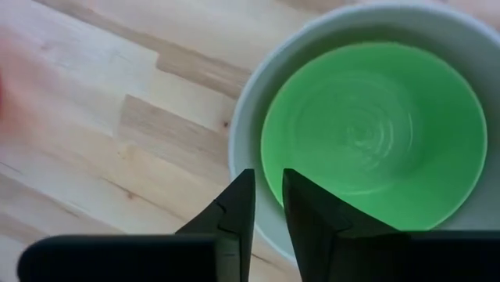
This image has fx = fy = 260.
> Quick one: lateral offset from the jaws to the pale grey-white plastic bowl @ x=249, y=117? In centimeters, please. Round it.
1 centimeter left
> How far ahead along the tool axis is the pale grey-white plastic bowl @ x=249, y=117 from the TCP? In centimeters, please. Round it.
approx. 6 centimeters
